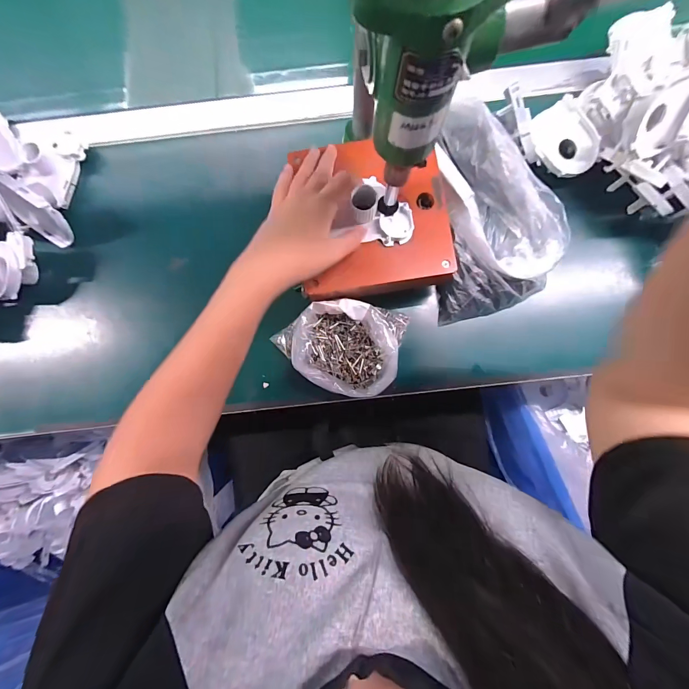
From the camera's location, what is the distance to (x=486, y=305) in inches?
14.71

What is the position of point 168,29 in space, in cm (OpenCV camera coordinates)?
(-22.5, -40.4, 42.4)

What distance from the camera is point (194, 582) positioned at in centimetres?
21.9

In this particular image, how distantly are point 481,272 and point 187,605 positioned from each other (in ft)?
1.24

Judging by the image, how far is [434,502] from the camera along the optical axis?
10.66 inches

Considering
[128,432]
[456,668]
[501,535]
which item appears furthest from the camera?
[128,432]

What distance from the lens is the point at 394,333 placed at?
1.206ft

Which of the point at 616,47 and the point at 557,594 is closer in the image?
the point at 557,594

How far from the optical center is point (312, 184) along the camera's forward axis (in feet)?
0.98

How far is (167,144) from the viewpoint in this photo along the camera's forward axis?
41.8 centimetres

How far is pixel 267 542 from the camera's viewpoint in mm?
250

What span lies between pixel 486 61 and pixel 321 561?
1.115 ft

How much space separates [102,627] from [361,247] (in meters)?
0.33

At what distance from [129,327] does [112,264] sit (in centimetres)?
8.3

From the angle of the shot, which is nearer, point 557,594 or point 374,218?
point 557,594

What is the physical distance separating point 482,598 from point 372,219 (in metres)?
0.31

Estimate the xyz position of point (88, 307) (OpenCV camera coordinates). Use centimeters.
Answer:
(-31.4, -4.6, 40.6)

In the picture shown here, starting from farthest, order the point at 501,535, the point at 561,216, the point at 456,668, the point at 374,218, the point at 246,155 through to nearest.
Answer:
the point at 246,155 > the point at 561,216 > the point at 374,218 > the point at 501,535 > the point at 456,668

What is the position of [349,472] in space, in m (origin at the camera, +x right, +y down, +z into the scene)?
(0.005, 0.136, 0.353)

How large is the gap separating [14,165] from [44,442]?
17.68 inches

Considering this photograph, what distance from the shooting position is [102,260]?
0.42m

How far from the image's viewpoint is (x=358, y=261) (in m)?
0.33

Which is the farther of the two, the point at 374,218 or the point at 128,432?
the point at 374,218
